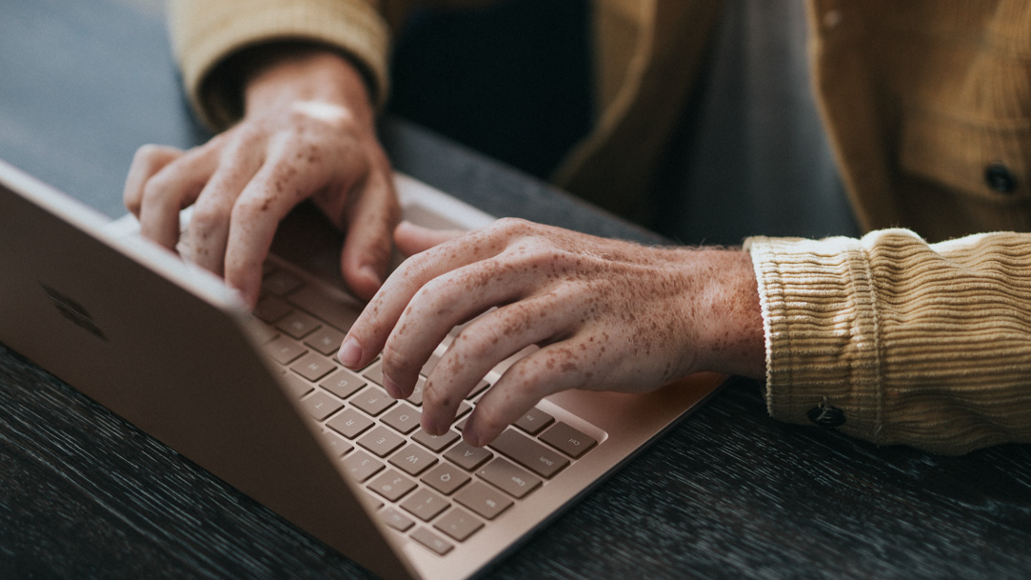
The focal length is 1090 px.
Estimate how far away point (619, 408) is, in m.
0.50
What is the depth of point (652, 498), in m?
0.47
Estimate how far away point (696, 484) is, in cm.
47.3
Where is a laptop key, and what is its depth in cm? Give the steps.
Position in the image: (529, 453)
Edges: (495, 439), (563, 469)
Size in the image = √((563 - 495)² + (469 - 439)²) = 74 px
True size ≈ 3.2 cm
Depth = focal length · true size / size in the image = 1090 · 3.2 / 74 = 47.1 cm
